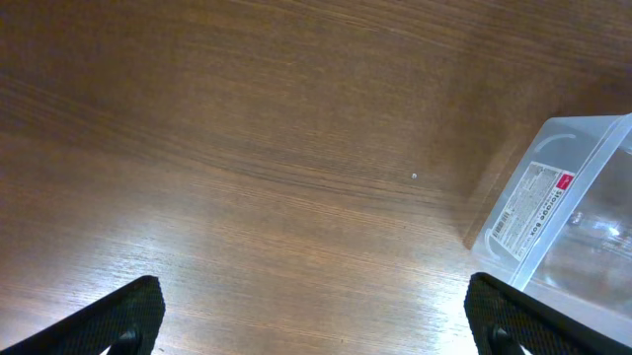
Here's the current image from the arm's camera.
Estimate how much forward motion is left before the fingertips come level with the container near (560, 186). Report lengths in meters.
0.155
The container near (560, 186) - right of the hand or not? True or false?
True
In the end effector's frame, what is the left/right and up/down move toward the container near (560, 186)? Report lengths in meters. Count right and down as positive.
[0.195, 0.046]
